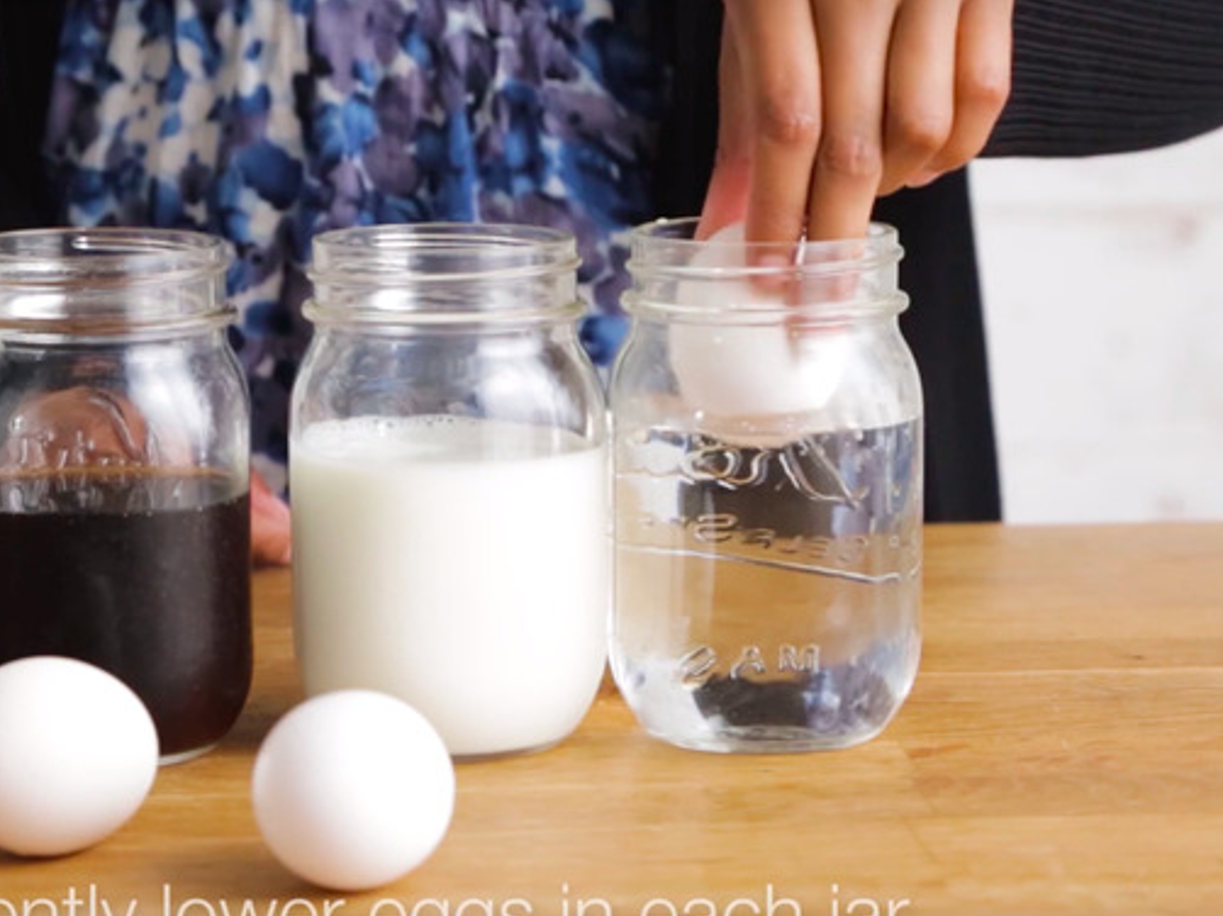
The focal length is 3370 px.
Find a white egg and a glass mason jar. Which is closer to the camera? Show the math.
White egg: pixel (47, 756), depth ≈ 76.6 cm
Glass mason jar: pixel (98, 468), depth ≈ 84.9 cm
Depths: 76.6 < 84.9
Closer: white egg
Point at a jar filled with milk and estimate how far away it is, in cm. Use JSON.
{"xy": [451, 483], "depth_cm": 82.5}
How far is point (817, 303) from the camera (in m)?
0.84
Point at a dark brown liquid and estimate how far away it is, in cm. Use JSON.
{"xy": [105, 588], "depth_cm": 83.1}
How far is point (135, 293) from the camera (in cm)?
83.8
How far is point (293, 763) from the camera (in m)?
0.75
